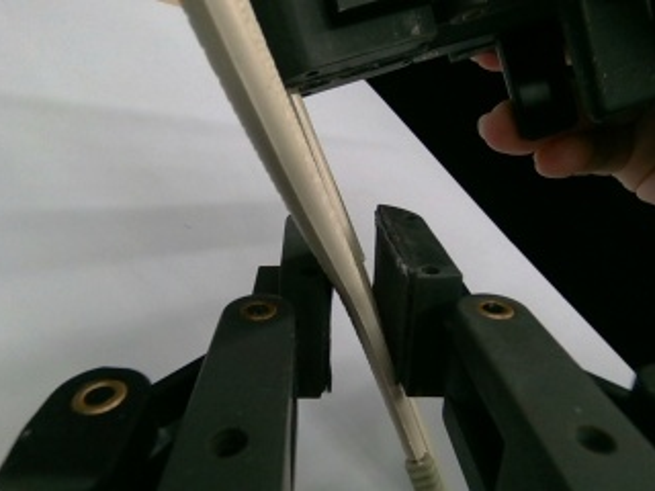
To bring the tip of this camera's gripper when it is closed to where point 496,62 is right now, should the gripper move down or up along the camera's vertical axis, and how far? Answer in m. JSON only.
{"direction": "up", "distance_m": 0.072}

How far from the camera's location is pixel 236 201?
0.257 metres

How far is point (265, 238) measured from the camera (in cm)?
25.1

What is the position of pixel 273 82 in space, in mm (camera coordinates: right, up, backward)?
(-8, 23, -62)

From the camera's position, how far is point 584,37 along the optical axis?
9.4 cm

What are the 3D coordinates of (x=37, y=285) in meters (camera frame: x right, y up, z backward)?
(-0.105, -0.014, -0.158)

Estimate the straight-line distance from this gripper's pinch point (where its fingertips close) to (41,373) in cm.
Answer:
11.0

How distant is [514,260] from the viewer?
1.449 feet

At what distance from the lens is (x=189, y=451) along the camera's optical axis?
0.051 m

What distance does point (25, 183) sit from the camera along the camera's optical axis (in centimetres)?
18.3

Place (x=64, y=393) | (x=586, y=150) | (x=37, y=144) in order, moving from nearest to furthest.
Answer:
(x=64, y=393) < (x=586, y=150) < (x=37, y=144)

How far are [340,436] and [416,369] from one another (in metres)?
0.121

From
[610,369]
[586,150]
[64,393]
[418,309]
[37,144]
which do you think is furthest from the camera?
[610,369]

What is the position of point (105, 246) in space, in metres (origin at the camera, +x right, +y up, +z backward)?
(-0.094, 0.000, -0.186)

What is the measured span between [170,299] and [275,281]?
10.9 cm

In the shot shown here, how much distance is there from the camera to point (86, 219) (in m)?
0.189

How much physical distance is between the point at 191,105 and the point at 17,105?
0.110 m

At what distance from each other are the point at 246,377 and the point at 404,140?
18.32 inches

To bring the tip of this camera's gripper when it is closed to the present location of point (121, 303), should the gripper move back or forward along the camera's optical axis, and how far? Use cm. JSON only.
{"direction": "forward", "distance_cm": 6.0}

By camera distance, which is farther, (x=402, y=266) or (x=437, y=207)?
(x=437, y=207)

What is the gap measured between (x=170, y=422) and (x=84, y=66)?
0.262 m

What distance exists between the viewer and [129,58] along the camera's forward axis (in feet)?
0.958

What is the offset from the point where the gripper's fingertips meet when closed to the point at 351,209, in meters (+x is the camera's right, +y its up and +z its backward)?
(0.008, 0.032, -0.210)

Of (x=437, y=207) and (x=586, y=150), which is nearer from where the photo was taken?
(x=586, y=150)

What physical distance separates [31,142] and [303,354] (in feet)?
0.612

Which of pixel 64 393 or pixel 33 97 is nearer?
pixel 64 393

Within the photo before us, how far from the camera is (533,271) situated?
0.451 meters
